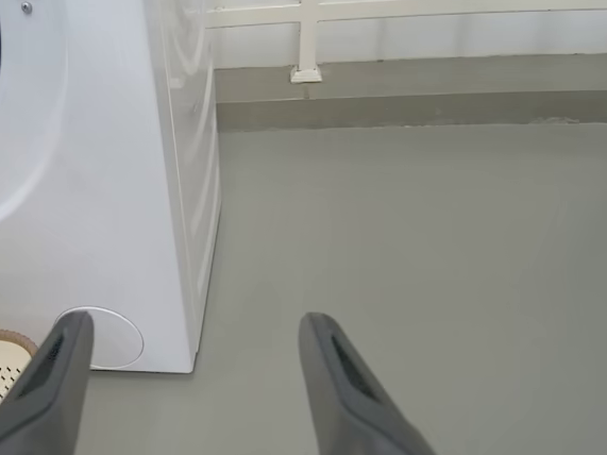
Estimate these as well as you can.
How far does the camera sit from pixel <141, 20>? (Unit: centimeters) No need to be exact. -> 41 cm
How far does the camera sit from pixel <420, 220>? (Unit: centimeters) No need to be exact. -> 100 cm
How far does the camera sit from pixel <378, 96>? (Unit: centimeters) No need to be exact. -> 131 cm
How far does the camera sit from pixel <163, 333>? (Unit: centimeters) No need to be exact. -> 59 cm
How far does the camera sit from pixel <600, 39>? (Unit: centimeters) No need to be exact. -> 156 cm
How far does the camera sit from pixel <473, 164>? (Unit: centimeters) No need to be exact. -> 119 cm
